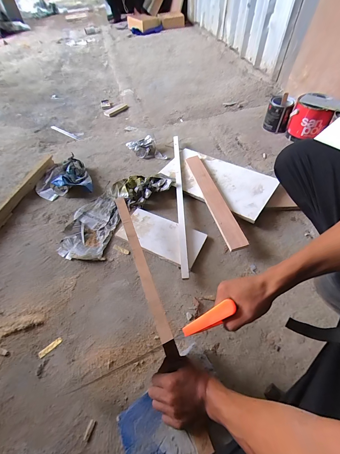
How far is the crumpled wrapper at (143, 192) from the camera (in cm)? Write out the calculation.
Endpoints: (114, 198), (165, 176)
Real size ≈ 20.9 cm
Size in the image = sqrt((165 - 114)^2 + (198 - 176)^2) = 56 px
Focal length ≈ 220 px
Distance = focal length * real size / size in the image = 220 * 20.9 / 56 = 82.1 cm
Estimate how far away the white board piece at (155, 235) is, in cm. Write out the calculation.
Endpoints: (119, 227), (194, 262)
Real size ≈ 27.1 cm
Size in the image = sqrt((194 - 119)^2 + (262 - 227)^2) = 83 px
Distance = focal length * real size / size in the image = 220 * 27.1 / 83 = 71.8 cm
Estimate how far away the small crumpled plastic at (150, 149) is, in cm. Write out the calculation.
Endpoints: (125, 144), (169, 158)
Real size ≈ 20.7 cm
Size in the image = sqrt((169 - 125)^2 + (158 - 144)^2) = 46 px
Distance = focal length * real size / size in the image = 220 * 20.7 / 46 = 99.0 cm
